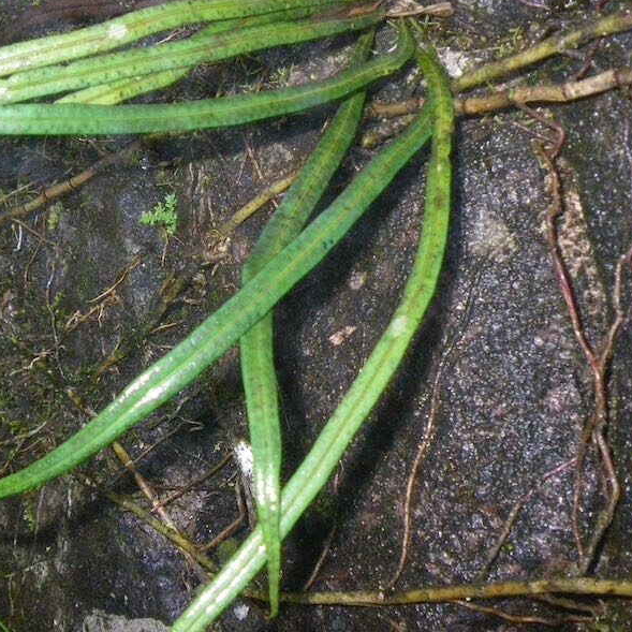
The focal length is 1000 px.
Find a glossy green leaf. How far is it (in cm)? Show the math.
Position in the image: (265, 326)
Endpoints: (273, 615), (368, 33)
Size in the image = √((368 − 273)² + (615 − 33)²) = 590 px
Physical size ≈ 18.4 cm
Distance from the camera = focal length × physical size / size in the image = 1000 × 18.4 / 590 = 31.2 cm
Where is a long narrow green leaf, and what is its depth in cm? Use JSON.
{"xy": [94, 112], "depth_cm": 31.3}
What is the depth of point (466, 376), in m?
0.35
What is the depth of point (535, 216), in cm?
33.8
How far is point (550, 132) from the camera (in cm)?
33.7
